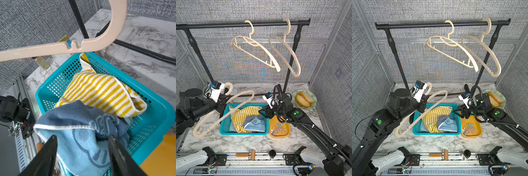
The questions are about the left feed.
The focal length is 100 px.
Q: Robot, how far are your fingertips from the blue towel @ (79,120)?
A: 4.7 in from the fingertips.
